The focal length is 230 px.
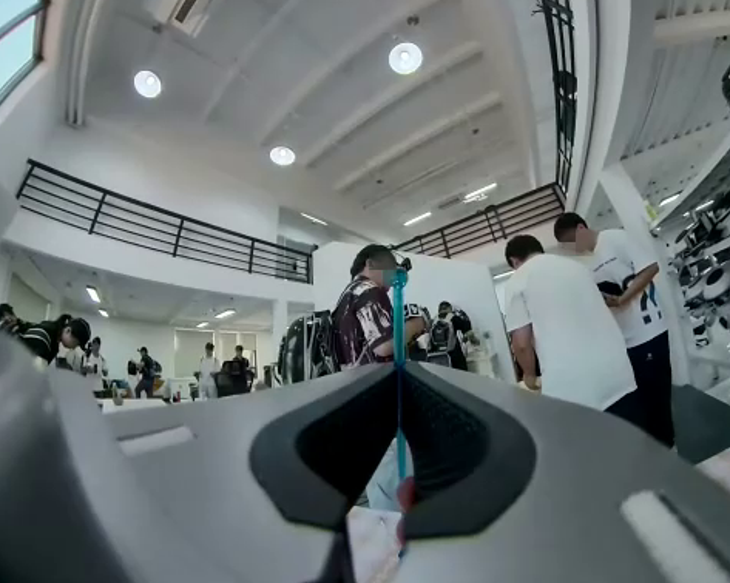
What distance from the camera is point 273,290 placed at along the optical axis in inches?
191.00

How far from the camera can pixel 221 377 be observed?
2.993 m

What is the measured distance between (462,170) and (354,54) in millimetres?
4430

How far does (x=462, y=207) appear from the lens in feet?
23.494

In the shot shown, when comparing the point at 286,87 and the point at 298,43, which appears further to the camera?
the point at 286,87

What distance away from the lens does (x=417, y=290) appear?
3.522 meters

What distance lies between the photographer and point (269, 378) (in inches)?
155.33

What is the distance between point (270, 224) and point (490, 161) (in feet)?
20.786

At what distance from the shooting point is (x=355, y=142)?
16.723 feet

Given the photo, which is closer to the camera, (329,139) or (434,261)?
(434,261)

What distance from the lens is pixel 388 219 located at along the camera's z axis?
808.7 cm

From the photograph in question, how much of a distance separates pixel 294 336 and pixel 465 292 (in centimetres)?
282.0

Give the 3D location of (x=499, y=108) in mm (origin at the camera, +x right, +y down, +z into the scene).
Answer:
(3141, -4381, 3932)

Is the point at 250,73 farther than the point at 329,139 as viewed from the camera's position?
No

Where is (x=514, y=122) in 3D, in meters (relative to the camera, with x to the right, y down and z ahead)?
(3.584, -4.091, 3.998)

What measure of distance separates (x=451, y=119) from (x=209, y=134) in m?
5.822

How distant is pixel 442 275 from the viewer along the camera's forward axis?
338.1 cm

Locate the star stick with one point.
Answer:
(398, 312)
